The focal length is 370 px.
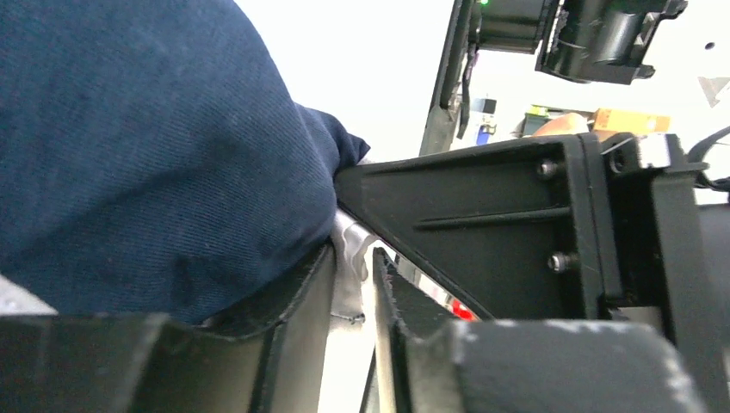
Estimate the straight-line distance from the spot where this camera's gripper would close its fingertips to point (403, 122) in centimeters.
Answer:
11.4

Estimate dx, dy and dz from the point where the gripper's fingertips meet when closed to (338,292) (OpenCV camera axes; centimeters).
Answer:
(-0.5, 1.6, 0.2)

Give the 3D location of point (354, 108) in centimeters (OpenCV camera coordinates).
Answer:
(-0.4, -4.3, 15.7)

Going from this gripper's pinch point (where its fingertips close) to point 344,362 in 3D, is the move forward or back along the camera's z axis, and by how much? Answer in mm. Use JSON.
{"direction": "forward", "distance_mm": 84}

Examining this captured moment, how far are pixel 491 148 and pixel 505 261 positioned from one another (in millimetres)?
38

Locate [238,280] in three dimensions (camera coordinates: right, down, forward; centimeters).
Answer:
(-3.4, 1.9, 10.0)

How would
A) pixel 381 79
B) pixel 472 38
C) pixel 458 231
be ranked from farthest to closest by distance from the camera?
pixel 472 38, pixel 381 79, pixel 458 231

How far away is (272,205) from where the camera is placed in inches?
4.01

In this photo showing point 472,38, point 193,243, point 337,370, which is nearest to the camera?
point 193,243

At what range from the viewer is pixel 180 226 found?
80 mm

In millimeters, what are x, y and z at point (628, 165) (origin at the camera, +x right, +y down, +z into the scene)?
(72, -12, 100)

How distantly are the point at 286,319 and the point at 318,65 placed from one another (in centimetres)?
8.2

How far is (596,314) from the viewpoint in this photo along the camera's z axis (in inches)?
4.12

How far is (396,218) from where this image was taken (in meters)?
0.132

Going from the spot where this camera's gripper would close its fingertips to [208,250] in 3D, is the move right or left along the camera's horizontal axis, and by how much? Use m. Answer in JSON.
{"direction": "left", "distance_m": 0.031}

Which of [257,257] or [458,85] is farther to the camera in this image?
[458,85]

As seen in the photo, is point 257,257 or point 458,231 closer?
point 257,257

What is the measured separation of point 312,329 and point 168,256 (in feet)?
0.172

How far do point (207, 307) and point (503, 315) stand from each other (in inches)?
3.55

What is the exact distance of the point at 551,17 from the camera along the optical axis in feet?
1.033

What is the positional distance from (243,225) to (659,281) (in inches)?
4.36

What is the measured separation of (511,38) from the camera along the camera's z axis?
1.107ft

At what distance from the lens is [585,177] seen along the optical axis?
110mm

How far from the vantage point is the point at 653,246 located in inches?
3.92

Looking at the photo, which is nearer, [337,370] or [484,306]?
[484,306]

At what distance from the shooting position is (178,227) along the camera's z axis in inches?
3.14

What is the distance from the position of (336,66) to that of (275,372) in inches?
4.06
